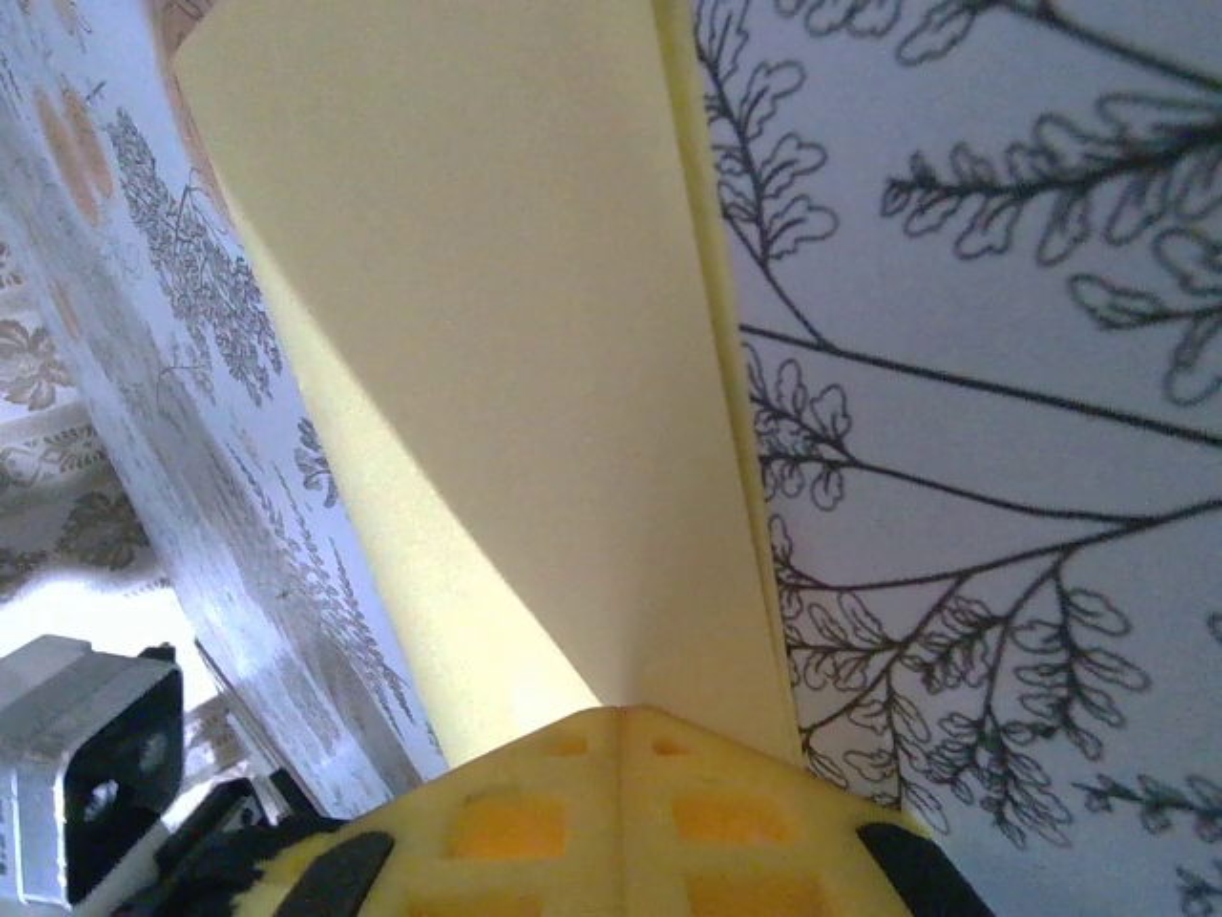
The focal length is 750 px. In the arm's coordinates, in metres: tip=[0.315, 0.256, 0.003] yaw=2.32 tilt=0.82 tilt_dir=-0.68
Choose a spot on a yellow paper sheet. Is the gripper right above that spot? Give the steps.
Yellow paper sheet: pixel (451, 172)
Where the gripper would land: (636, 733)
Offset right in the image: about -0.023 m
Offset up in the image: about 0.065 m
Image right, in the arm's axes = (cos(yaw), sin(yaw)) = (cos(2.32), sin(2.32)) = (-0.681, 0.732)
Image up, in the arm's axes = (-sin(yaw), cos(yaw)) = (-0.732, -0.681)
Move = offset right * image right + offset up * image up = -0.023 * (-0.681, 0.732) + 0.065 * (-0.732, -0.681) = (-0.032, -0.061) m
Goal = tip + move = (0.315, 0.256) + (-0.032, -0.061) = (0.283, 0.195) m
Distance to move = sqrt((-0.032)^2 + (-0.061)^2) = 0.069 m
Lined up (within 0.02 m)? 0.069 >= 0.02, so no
